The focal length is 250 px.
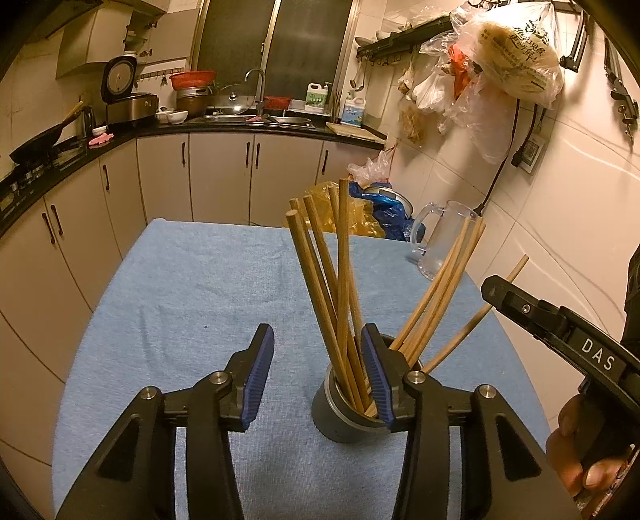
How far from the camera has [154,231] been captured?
0.40 meters

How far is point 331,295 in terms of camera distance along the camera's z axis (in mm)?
139

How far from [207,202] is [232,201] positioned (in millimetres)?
153

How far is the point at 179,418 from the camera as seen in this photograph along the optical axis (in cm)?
6.1

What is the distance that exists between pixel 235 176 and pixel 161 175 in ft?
1.53

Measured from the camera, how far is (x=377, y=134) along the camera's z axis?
128.0cm

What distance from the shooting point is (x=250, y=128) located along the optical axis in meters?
1.08

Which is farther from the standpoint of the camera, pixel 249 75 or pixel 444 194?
pixel 249 75

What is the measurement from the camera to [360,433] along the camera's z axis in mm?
169

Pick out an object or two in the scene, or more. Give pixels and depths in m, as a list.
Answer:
- dark grey cup (340,420): 0.164 m
- blue cloth (192,288): 0.321 m

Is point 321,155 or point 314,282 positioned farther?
point 321,155

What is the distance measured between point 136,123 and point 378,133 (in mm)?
1409

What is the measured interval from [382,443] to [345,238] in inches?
8.90

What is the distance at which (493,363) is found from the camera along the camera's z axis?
309mm

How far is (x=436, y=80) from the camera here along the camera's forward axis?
618 mm

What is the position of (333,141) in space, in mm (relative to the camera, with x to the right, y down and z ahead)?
(76, -658, 1181)

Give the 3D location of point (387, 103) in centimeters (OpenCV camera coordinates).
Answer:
(38.7, -91.1, 111.6)

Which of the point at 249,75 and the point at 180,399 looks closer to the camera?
the point at 180,399
